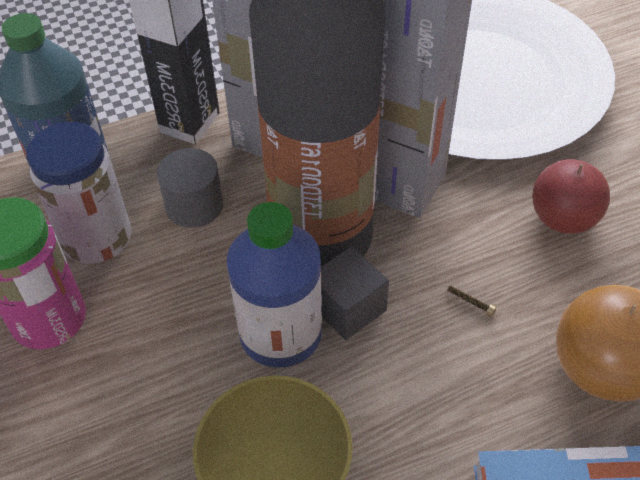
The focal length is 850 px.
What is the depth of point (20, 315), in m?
0.617
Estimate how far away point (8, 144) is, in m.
1.751
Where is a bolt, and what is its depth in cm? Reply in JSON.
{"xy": [473, 300], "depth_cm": 67.6}
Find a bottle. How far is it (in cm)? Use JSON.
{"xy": [276, 287], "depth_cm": 57.0}
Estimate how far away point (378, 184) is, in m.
0.730
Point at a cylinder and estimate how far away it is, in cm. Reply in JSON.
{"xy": [190, 187], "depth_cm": 70.0}
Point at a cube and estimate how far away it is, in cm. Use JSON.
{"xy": [352, 293], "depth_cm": 63.8}
